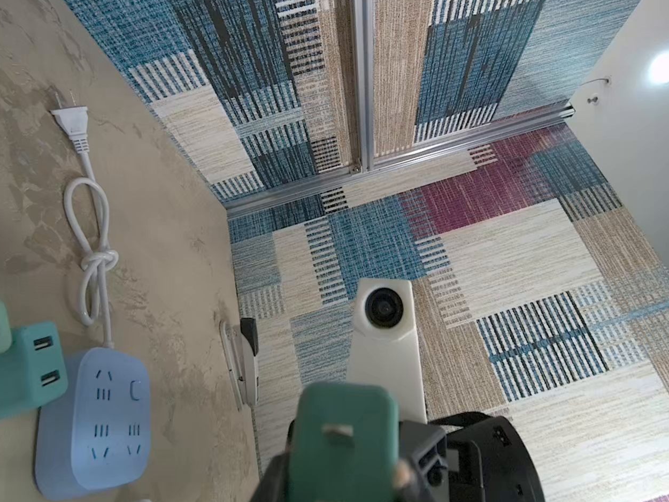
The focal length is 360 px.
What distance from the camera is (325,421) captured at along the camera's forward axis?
8.4cm

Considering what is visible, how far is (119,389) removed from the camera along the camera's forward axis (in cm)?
32.7

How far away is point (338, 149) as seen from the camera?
0.87m

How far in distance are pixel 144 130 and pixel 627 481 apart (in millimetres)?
1021

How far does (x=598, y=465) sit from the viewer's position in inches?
27.11

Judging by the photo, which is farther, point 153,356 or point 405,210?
point 405,210

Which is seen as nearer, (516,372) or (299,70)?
(299,70)

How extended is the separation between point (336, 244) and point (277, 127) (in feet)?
0.97

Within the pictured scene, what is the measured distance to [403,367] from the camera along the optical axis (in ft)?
0.69

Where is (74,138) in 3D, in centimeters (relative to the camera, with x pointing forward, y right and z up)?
(37.0, -26.8, 10.9)

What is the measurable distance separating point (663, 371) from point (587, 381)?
0.15m

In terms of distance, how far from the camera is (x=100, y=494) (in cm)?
32.1

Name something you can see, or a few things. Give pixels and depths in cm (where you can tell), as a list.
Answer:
- blue power strip (94, 423): 29.0 cm
- knotted white cord (91, 250)
- plug (345, 451): 8.2 cm

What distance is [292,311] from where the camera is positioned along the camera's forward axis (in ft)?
2.80

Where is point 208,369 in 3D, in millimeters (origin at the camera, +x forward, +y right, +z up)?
(594, -202, -176)

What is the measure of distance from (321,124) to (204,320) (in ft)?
1.46

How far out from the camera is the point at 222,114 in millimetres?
684

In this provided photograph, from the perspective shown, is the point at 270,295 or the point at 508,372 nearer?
the point at 508,372
